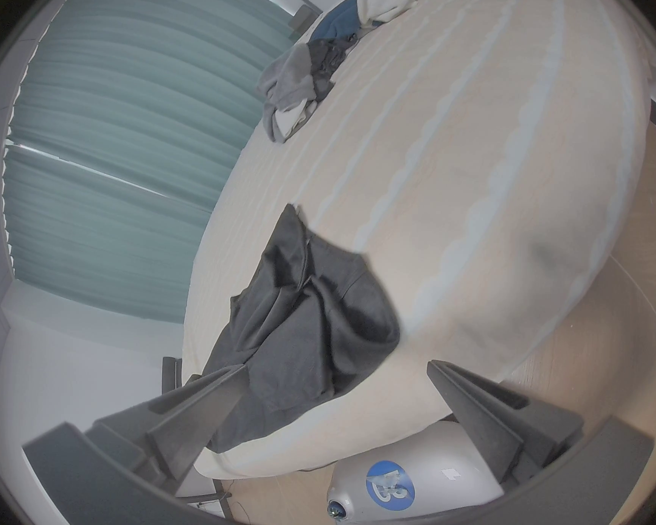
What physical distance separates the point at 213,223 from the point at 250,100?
993 millimetres

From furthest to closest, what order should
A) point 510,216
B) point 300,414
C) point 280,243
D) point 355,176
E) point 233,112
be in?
point 233,112 > point 280,243 > point 355,176 > point 300,414 > point 510,216

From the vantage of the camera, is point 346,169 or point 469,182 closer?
point 469,182

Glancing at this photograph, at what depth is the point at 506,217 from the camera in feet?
0.279

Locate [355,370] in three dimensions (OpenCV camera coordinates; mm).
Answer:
(18, 71, 118)

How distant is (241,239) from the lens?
439 millimetres

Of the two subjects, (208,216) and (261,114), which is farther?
(208,216)

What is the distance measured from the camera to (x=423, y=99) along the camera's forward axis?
14.8 cm

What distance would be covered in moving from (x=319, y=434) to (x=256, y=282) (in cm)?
18.8

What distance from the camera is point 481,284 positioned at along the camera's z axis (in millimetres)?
90

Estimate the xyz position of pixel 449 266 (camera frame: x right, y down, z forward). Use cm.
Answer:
(7.2, 0.2, 10.5)

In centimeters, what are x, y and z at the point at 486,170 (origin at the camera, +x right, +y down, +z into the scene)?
(10.0, -5.9, 9.7)

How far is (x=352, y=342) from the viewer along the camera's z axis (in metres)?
0.116

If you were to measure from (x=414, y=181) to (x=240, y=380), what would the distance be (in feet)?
0.563

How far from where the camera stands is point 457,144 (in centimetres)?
11.5

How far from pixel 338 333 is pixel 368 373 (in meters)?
0.035

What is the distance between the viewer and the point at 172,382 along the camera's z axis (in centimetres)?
161.0

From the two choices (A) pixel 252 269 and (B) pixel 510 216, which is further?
(A) pixel 252 269

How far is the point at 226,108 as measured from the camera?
3.726 ft

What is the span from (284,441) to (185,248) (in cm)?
203.6

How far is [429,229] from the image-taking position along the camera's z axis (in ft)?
0.395

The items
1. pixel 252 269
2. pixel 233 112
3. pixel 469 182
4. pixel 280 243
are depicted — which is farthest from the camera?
pixel 233 112

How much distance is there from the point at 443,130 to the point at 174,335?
2.946 metres
